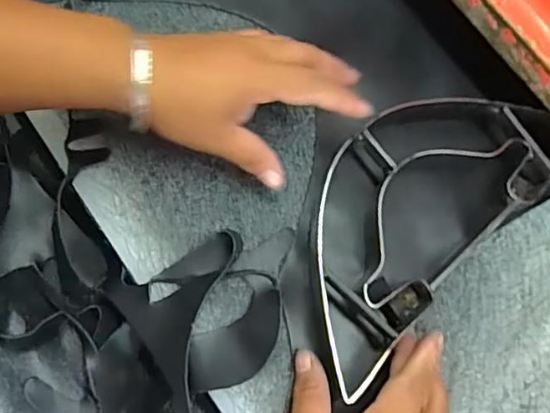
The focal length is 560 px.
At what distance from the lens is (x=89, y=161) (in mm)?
392

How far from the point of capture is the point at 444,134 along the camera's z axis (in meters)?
0.446

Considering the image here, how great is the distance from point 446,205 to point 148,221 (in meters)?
0.220

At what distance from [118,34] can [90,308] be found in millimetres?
190

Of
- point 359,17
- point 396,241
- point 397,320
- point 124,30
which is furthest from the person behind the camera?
point 359,17

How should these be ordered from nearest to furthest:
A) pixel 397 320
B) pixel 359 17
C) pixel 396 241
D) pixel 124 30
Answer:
1. pixel 124 30
2. pixel 397 320
3. pixel 396 241
4. pixel 359 17

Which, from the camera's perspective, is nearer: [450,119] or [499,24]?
[499,24]

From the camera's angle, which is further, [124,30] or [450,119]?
[450,119]

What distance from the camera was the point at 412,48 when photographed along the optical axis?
0.481 metres

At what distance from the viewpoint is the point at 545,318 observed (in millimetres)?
412

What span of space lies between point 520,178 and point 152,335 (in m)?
0.280

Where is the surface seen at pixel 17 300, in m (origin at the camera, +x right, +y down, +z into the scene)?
(-0.188, 0.069, 0.389)

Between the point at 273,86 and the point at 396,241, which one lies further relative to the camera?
the point at 396,241

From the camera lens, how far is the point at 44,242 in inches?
15.70

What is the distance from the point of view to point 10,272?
0.388 meters

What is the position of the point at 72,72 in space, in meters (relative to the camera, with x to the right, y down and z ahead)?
(-0.116, -0.076, 0.312)

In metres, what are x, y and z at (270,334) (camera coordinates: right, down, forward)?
(-0.004, 0.087, 0.377)

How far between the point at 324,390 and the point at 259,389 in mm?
47

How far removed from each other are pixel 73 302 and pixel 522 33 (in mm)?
361

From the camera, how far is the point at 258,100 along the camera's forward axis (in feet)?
1.152

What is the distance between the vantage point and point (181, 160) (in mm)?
405

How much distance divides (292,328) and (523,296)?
6.60 inches

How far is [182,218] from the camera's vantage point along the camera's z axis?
394 mm
